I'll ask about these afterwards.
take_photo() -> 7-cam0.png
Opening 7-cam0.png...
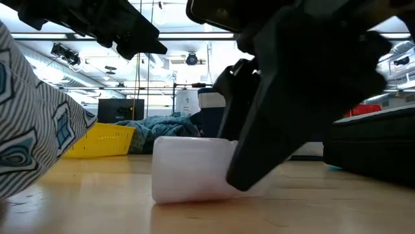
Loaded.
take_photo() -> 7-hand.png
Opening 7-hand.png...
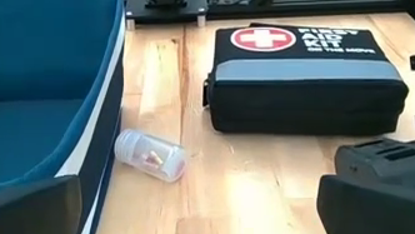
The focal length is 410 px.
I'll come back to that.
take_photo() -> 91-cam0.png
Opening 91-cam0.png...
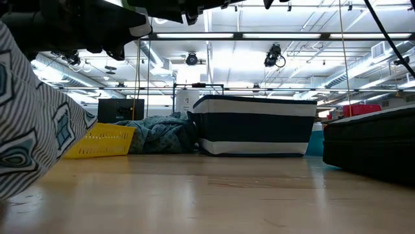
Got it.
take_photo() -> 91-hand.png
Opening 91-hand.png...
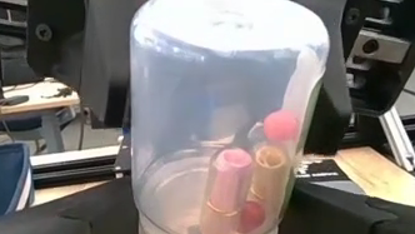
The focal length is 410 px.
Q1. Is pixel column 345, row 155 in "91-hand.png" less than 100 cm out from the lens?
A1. Yes

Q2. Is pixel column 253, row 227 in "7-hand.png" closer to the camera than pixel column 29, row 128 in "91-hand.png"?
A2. Yes

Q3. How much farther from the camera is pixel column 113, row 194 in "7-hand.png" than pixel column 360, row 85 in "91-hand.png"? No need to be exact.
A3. 17 cm

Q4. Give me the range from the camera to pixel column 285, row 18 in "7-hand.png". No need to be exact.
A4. 62 cm

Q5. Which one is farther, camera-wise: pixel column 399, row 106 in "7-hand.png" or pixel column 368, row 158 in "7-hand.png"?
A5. Pixel column 399, row 106 in "7-hand.png"

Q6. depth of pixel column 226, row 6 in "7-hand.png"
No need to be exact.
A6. 62 cm

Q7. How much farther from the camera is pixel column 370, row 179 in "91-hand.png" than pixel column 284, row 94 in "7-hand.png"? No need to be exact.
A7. 20 cm

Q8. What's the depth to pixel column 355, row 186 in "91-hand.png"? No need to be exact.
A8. 42 cm

